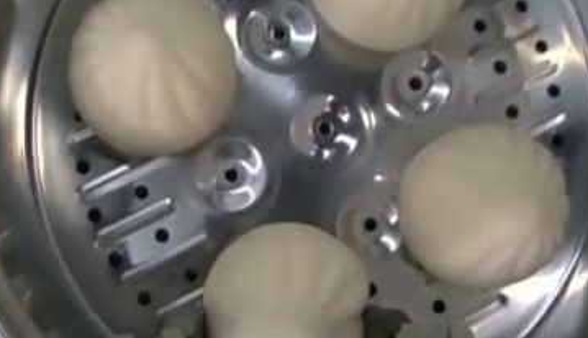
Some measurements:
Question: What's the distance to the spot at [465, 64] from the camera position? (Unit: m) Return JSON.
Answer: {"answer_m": 0.264}

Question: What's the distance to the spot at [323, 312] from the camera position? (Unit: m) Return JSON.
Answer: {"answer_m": 0.223}

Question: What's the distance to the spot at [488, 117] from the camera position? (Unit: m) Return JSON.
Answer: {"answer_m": 0.262}

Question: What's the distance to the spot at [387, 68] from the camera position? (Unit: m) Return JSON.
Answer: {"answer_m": 0.264}

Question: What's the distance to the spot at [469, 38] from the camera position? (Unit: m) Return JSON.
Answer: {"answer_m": 0.265}

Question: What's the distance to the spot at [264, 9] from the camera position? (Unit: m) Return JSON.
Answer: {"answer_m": 0.262}

